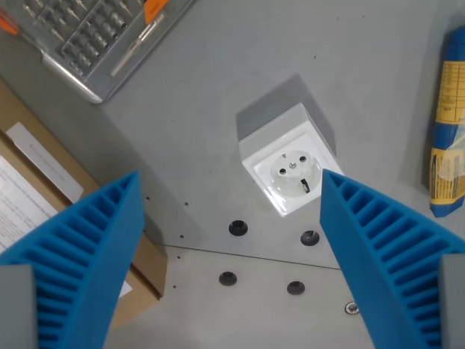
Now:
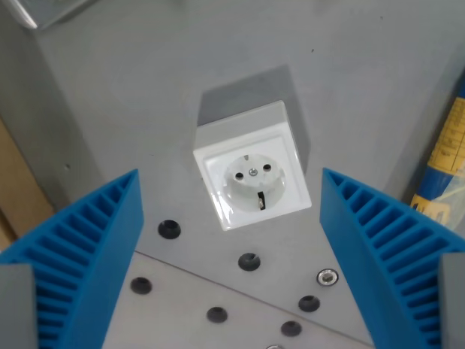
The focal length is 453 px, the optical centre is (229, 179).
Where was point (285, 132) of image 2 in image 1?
[308, 128]
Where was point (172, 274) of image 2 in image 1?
[250, 264]
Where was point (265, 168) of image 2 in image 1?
[301, 159]
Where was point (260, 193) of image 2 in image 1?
[302, 180]
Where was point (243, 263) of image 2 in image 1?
[305, 240]
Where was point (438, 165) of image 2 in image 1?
[443, 119]
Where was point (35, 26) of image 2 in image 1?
[101, 101]
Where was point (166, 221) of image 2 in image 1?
[234, 222]
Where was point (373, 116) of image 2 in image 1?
[379, 93]
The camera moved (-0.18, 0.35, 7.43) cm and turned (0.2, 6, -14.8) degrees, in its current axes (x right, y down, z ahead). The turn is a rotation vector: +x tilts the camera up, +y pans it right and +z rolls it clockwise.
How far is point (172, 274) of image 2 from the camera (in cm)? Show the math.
In image 1: (250, 264)
Lens distortion: small
Corrected for the turn = (250, 264) rotated by (-0.2, -6, 14.8) degrees = (180, 262)
Shift in y = 262 - 274 = -12 px
Pixels from centre = 262 - 179 = 83 px
Depth = (focal length × move down - pixels from centre × move ahead) / shift = (453 × 0.35 - 83 × 7.43) / (-12) = (158.55 - 616.69) / (-12) = -458.14 / (-12) = 38.2 cm
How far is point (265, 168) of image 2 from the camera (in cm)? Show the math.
In image 1: (301, 159)
Lens distortion: small
Corrected for the turn = (301, 159) rotated by (-0.2, -6, 14.8) degrees = (256, 174)
Shift in x = 256 - 265 = -9 px, too small to triangulate
Depth ≈ 29.7 cm
